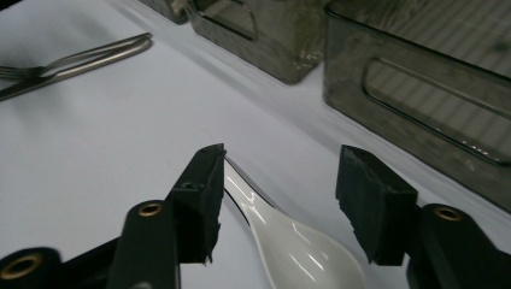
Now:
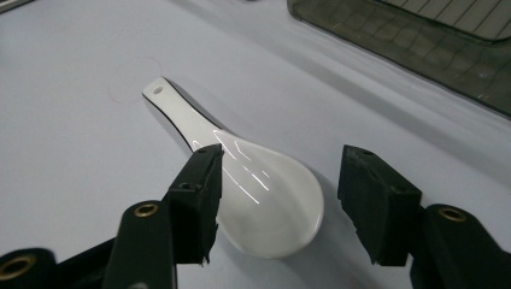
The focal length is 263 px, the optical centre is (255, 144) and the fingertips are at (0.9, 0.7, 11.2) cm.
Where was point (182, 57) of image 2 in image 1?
[231, 131]
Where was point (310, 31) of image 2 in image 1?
[342, 119]
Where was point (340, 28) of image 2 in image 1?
[368, 120]
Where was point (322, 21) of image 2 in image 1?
[352, 112]
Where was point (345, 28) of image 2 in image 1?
[372, 121]
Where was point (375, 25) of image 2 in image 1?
[397, 122]
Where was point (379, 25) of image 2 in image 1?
[400, 122]
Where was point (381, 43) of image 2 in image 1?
[403, 138]
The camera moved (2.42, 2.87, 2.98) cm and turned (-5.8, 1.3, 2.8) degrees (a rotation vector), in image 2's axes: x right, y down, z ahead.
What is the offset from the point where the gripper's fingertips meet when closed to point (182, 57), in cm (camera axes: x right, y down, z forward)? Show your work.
In image 1: (231, 131)
Lens distortion: small
Without the rotation = (231, 131) rotated by (5.8, -1.3, -2.8) degrees = (223, 105)
Shift in y = 105 - 57 = 48 px
Pixels from centre = 105 - 144 = -39 px
Depth = (focal length * move down - pixels from centre * move ahead) / shift = (263 * 2.87 - (-39) * 2.98) / 48 = (754.81 - (-116.22)) / 48 = 871.03 / 48 = 18.1 cm
Right of the camera = (x - centre x) * depth / focal length = (182 - 255) * 18.1 / 263 = -5.0 cm
Down from the camera = (y - centre y) * depth / focal length = (57 - 144) * 18.1 / 263 = -6.0 cm
From the fingertips = (right, down, depth) - fingertips = (-5.0, -6.0, 18.1) - (0.9, 0.7, 11.2) = (-5.9, -6.7, 6.9) cm
If I closed now, would that point be between the fingertips? no
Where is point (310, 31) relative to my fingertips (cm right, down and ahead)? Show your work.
In image 1: (342, 119)
Lens distortion: small
Without the rotation = (342, 119) rotated by (5.8, -1.3, -2.8) degrees = (335, 88)
Shift in y = 88 - 31 = 57 px
Pixels from centre = 88 - 144 = -56 px
Depth = (focal length * move down - pixels from centre * move ahead) / shift = (263 * 2.87 - (-56) * 2.98) / 57 = (754.81 - (-166.88)) / 57 = 921.69 / 57 = 16.2 cm
Right of the camera = (x - centre x) * depth / focal length = (310 - 255) * 16.2 / 263 = 3.4 cm
Down from the camera = (y - centre y) * depth / focal length = (31 - 144) * 16.2 / 263 = -7.0 cm
From the fingertips = (right, down, depth) - fingertips = (3.4, -7.0, 16.2) - (0.9, 0.7, 11.2) = (2.5, -7.7, 5.0) cm
If I closed now, would that point be between the fingertips? no
